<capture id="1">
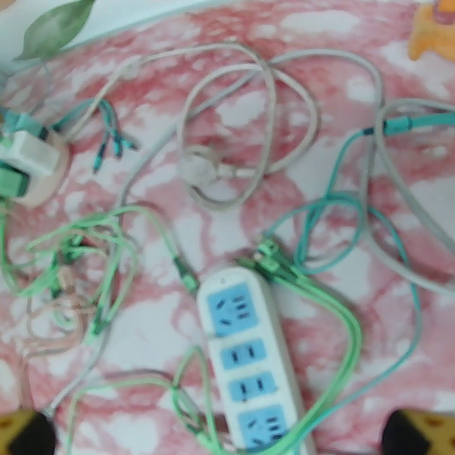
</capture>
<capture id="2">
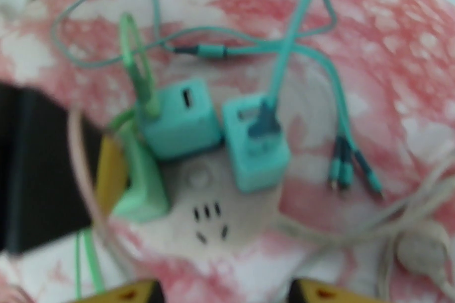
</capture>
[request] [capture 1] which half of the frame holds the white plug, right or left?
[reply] Left.
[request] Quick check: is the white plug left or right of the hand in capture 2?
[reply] Right.
